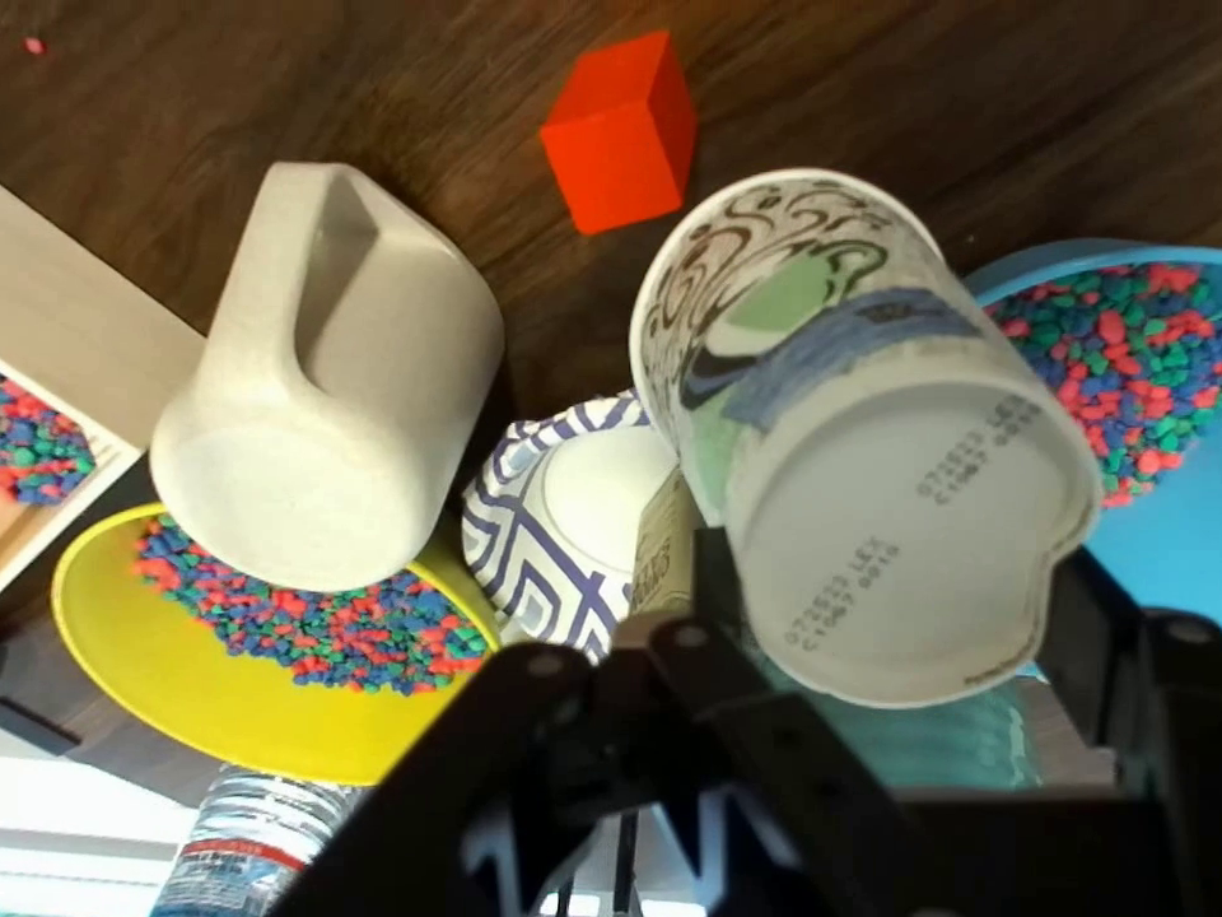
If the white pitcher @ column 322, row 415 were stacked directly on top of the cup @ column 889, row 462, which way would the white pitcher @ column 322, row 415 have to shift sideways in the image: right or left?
Right
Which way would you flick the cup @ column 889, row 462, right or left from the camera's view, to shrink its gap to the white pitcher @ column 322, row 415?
Left
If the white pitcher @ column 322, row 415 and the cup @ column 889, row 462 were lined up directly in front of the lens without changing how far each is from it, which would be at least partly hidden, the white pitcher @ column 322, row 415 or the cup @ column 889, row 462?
The white pitcher
